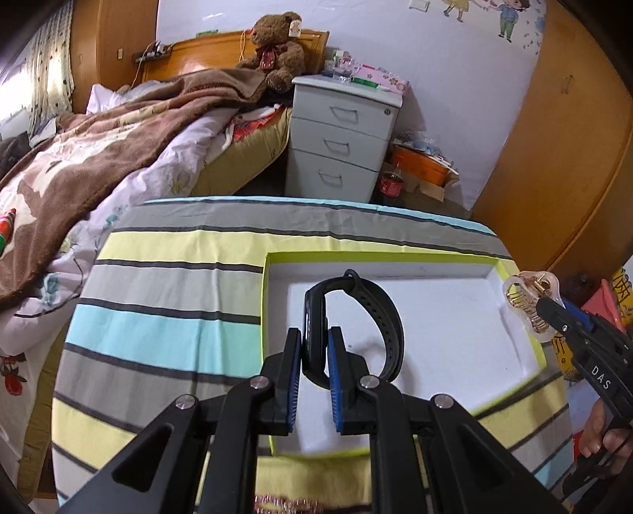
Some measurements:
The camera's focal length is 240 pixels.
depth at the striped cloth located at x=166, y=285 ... 19.4 centimeters
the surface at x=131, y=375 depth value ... 13.8 centimeters
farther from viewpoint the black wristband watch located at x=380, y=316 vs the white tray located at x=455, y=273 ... The white tray
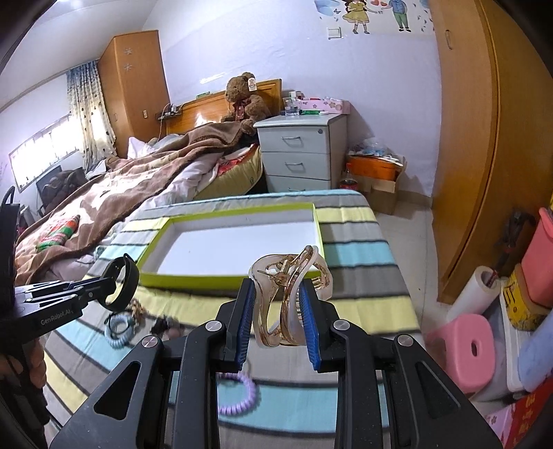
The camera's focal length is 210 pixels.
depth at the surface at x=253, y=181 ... 114.1 centimeters
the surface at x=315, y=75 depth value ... 110.4 centimeters
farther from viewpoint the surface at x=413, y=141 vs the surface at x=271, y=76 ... The surface at x=271, y=76
